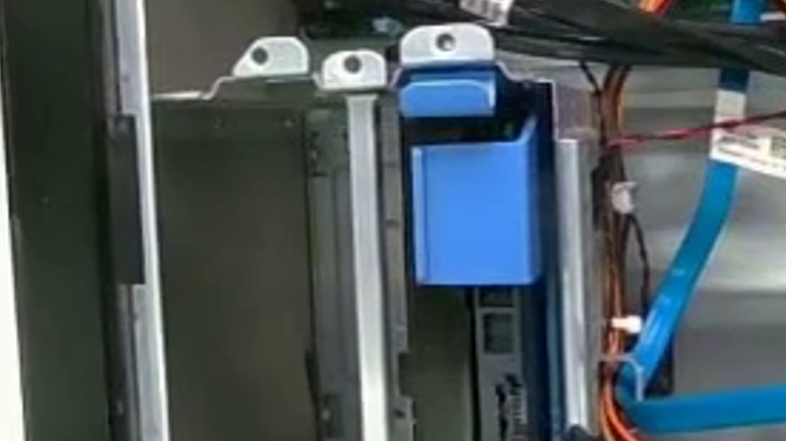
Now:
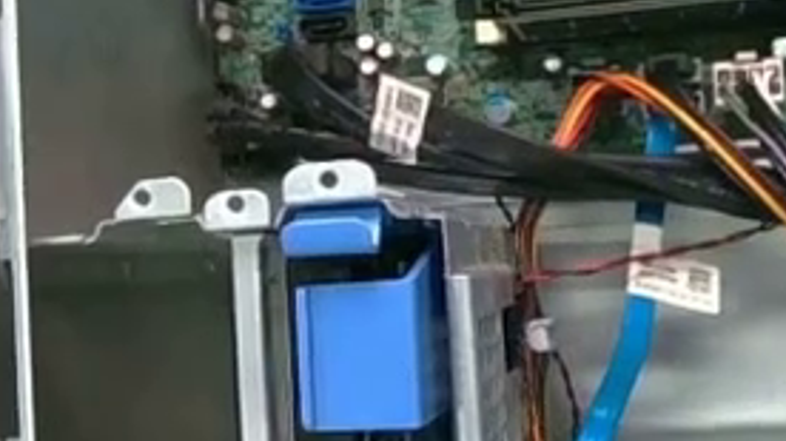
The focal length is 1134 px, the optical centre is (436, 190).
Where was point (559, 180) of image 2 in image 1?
[646, 46]
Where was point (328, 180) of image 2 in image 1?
[445, 43]
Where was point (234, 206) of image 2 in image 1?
[351, 66]
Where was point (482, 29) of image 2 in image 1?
out of view
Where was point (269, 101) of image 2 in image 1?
out of view
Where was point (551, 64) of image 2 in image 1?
out of view
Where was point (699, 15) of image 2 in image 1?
out of view
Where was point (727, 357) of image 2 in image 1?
out of view
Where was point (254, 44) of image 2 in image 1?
out of view
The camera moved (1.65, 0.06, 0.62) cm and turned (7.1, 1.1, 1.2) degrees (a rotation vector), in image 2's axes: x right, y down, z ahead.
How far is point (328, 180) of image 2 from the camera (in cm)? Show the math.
Match in image 1: (445, 43)
Lens distortion: small
With the camera's turn undone = (445, 43) rotated by (-7.1, -1.1, -1.2) degrees = (422, 184)
Parallax in x = 422 − 328 = 94 px
Pixels from centre = 422 − 436 = -14 px
Depth = (focal length × move right − pixels from centre × move ahead) ÷ parallax = (1134 × 1.65 − (-14) × 0.62) ÷ 94 = (1871.1 − (-8.68)) ÷ 94 = 1879.78 ÷ 94 = 20.0 cm
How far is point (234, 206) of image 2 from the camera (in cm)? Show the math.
Match in image 1: (351, 66)
Lens distortion: small
With the camera's turn undone = (351, 66) rotated by (-7.1, -1.1, -1.2) degrees = (328, 209)
Parallax in x = 328 − 234 = 94 px
Pixels from centre = 328 − 436 = -108 px
Depth = (focal length × move right − pixels from centre × move ahead) ÷ parallax = (1134 × 1.65 − (-108) × 0.62) ÷ 94 = (1871.1 − (-66.96)) ÷ 94 = 1938.06 ÷ 94 = 20.6 cm
